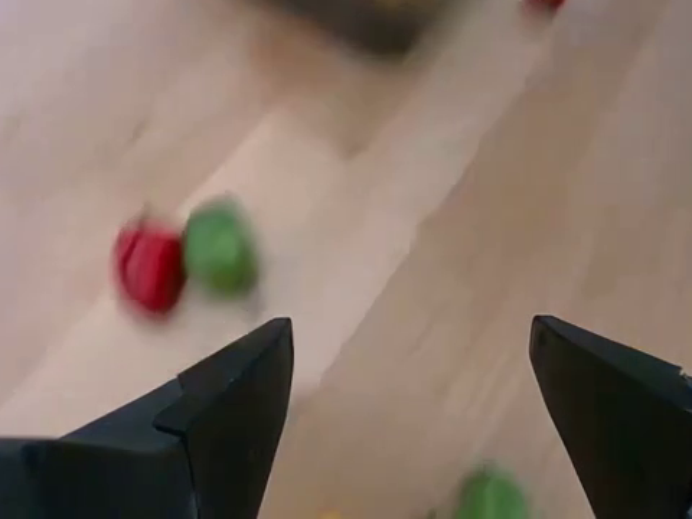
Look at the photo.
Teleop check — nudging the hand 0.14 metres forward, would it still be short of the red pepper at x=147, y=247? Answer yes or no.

No.

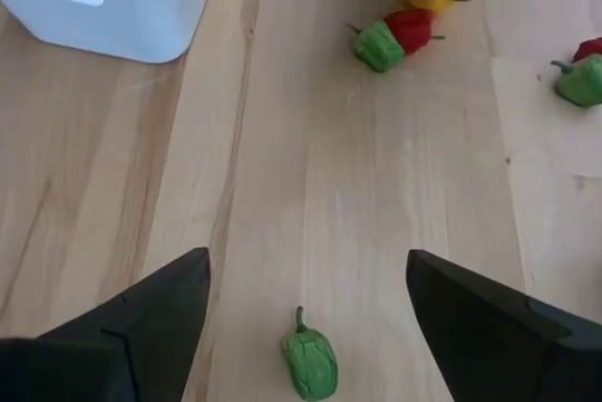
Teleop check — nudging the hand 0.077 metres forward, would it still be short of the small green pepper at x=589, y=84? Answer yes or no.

Yes.

